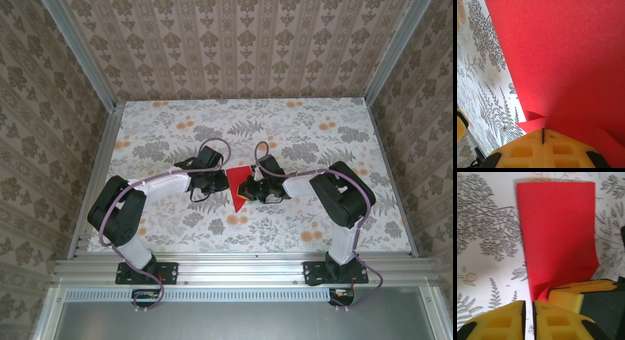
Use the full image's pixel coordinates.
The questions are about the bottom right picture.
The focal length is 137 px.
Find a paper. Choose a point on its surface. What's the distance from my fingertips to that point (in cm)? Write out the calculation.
Where the fingertips would meet: pixel (529, 306), depth ≈ 9.4 cm
Paper: pixel (557, 231), depth ≈ 13.8 cm
Ahead = object depth - fingertip depth = 13.8 - 9.4 = 4.4 cm
Right of the fingertips ≈ 2.9 cm
Down from the fingertips ≈ -5.9 cm
Total distance = √(ahead² + right² + down²) = √(4.4² + 2.9² + (-5.9)²) = 7.9 cm
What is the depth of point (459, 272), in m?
0.107
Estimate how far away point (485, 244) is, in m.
0.112
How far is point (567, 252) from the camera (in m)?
0.149
